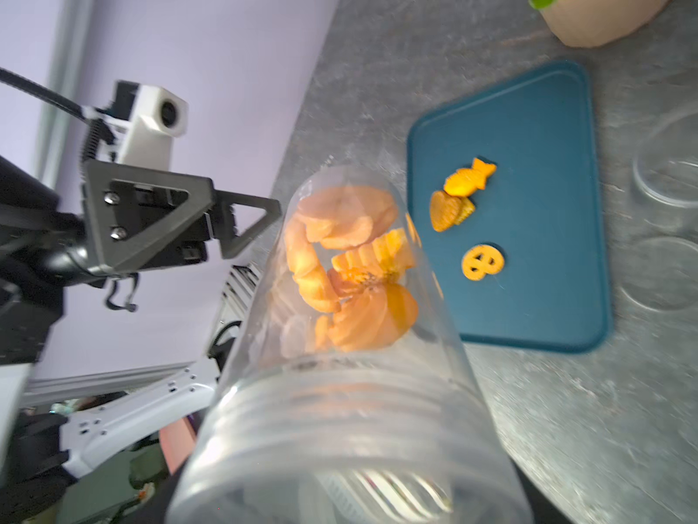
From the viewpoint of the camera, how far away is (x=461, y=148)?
0.41 meters

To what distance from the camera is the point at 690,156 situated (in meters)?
0.27

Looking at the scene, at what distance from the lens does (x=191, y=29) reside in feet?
1.64

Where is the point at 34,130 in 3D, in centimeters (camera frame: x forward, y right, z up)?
(42.7, -47.3, 18.3)

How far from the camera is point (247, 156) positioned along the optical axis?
64.3 centimetres

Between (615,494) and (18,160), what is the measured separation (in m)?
0.83

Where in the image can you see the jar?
(345, 371)

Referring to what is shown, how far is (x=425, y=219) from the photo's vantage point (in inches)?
17.00

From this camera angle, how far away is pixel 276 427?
0.234 feet

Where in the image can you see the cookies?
[349, 267]

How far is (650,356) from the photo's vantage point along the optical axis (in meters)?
0.28

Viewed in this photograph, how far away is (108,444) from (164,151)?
0.38m

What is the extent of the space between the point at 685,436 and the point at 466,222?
0.27m

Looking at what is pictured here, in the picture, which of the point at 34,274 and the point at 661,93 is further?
the point at 661,93

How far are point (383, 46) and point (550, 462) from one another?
610mm

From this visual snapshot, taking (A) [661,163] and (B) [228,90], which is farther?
(B) [228,90]

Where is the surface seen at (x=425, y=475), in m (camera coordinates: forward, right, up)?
(0.065, 0.017, -0.043)

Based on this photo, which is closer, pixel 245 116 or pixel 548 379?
pixel 548 379

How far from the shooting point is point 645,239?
0.28m
